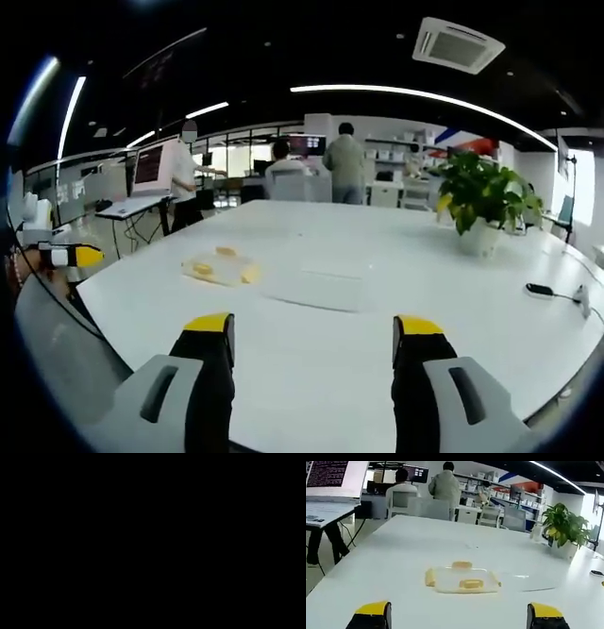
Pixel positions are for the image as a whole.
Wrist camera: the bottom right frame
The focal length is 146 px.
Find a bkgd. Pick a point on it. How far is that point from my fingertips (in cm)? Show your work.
Where the fingertips would meet: pixel (458, 592), depth ≈ 12.4 cm
Bkgd: pixel (445, 490), depth ≈ 255.1 cm
Forward = object depth - fingertip depth = 255.1 - 12.4 = 242.7 cm
Right of the fingertips ≈ -27.3 cm
Down from the fingertips ≈ -88.5 cm
Total distance = sqrt(forward^2 + right^2 + down^2) = sqrt(242.7^2 + (-27.3)^2 + (-88.5)^2) = 259.8 cm
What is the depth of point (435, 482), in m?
2.593
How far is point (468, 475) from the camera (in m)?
5.729
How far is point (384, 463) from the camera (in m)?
4.857
